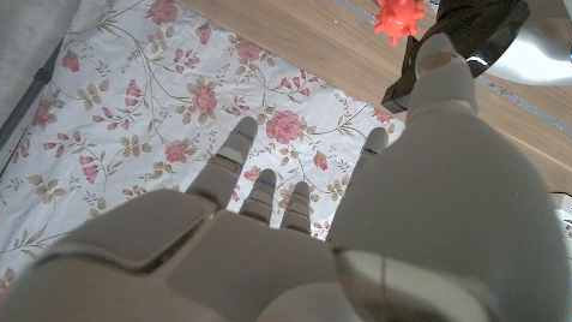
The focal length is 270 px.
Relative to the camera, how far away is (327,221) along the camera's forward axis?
0.658m

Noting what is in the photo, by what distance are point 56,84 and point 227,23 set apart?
1.232 ft

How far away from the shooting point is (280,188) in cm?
66.0

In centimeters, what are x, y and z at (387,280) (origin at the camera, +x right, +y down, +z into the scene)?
(2.0, 2.1, 4.9)

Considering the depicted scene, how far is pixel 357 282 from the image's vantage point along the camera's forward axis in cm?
5.4

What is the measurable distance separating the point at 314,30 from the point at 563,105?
17.25 inches

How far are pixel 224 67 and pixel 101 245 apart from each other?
663 millimetres

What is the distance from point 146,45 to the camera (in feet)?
2.180

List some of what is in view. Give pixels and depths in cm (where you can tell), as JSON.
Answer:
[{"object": "red spiky stress ball", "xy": [398, 11], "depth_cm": 33.0}, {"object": "black cap", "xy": [475, 3]}]

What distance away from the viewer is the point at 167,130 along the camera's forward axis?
25.93 inches

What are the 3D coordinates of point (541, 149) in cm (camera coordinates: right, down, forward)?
(55.2, -2.3, 50.7)

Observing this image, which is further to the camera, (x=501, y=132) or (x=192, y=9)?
(x=192, y=9)

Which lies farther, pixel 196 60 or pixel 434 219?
pixel 196 60

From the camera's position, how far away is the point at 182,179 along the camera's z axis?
0.647 m

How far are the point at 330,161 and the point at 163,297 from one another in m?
0.635

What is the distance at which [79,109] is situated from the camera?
2.103 feet

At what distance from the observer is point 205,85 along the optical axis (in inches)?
26.42
